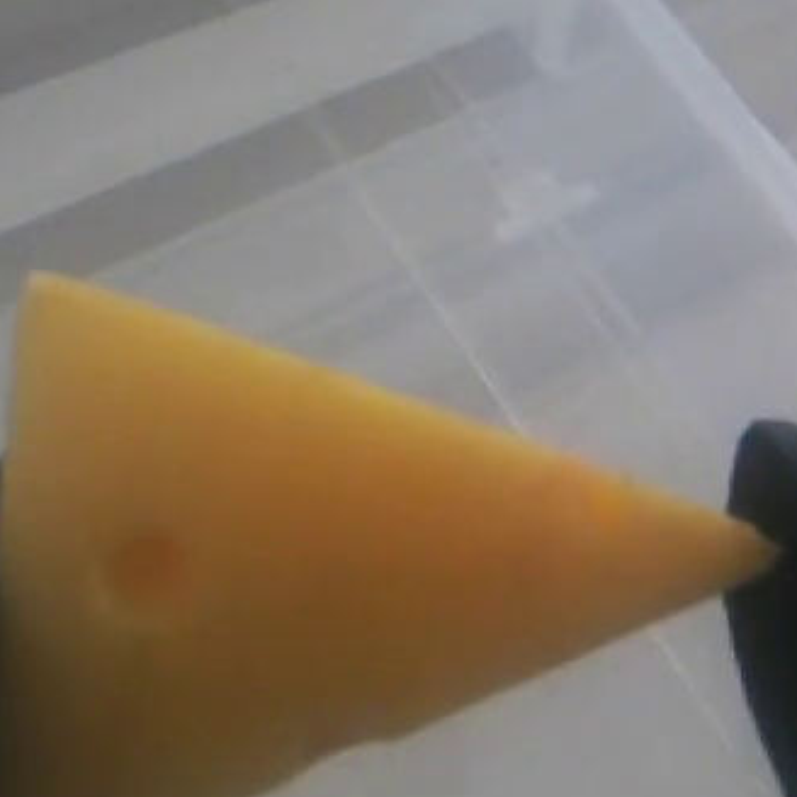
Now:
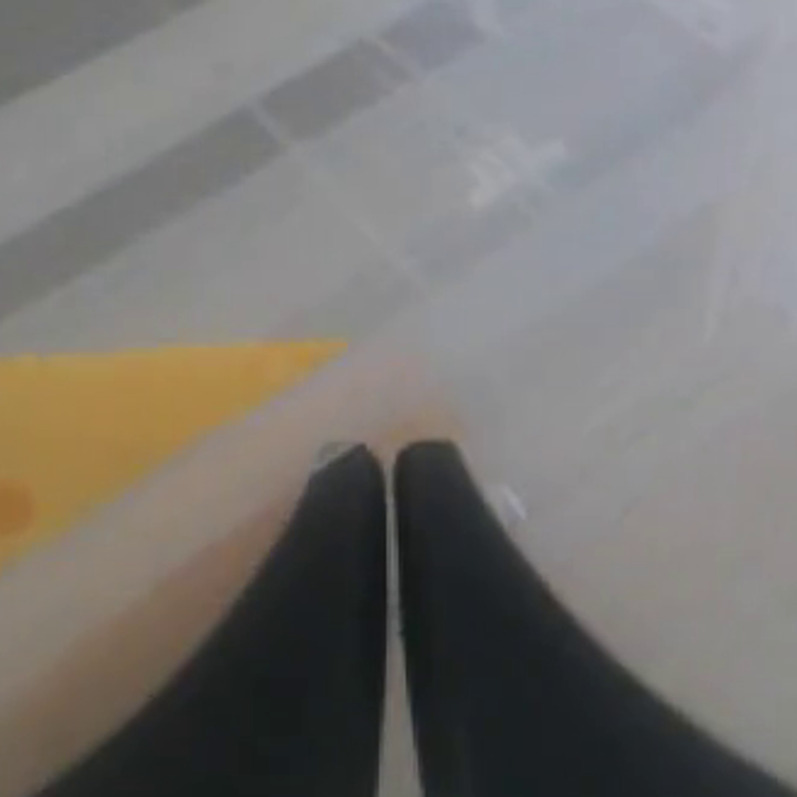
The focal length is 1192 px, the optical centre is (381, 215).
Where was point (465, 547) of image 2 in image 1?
on the gripper
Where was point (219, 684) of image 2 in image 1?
on the gripper
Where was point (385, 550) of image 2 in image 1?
on the gripper
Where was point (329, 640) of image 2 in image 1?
on the gripper
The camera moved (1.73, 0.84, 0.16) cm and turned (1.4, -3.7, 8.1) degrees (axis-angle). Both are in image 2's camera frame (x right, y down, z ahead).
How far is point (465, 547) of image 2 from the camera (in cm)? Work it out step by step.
Match in image 1: it moves with the camera, so can't triangulate
Depth ≈ 9.2 cm
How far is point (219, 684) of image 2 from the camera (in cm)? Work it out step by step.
Match in image 1: it moves with the camera, so can't triangulate
Depth ≈ 7.6 cm
